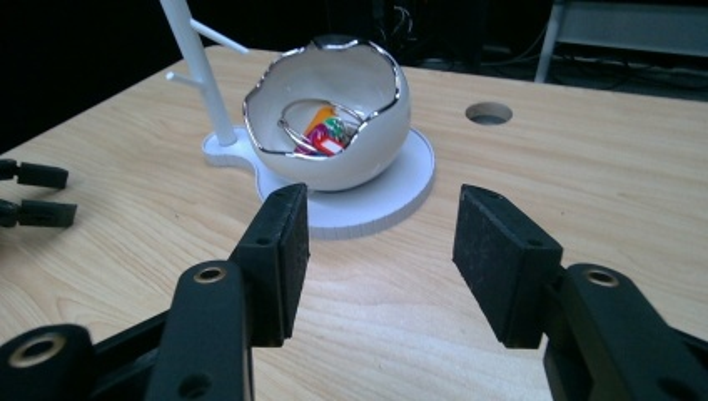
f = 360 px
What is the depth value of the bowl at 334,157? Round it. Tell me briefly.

Relative to the camera, the bowl at 334,157 sits at a depth of 0.26 meters.

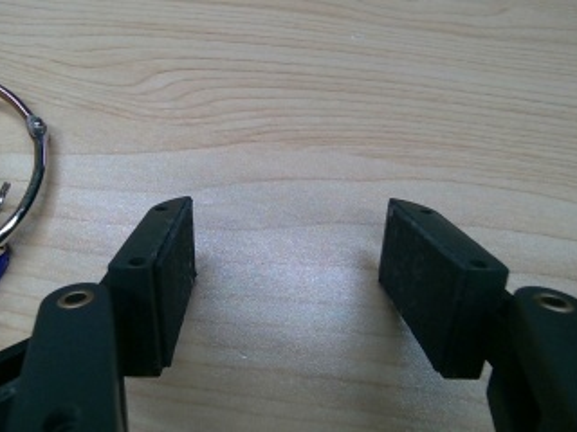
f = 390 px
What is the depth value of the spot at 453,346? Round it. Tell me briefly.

Relative to the camera, the spot at 453,346 sits at a depth of 0.07 meters.

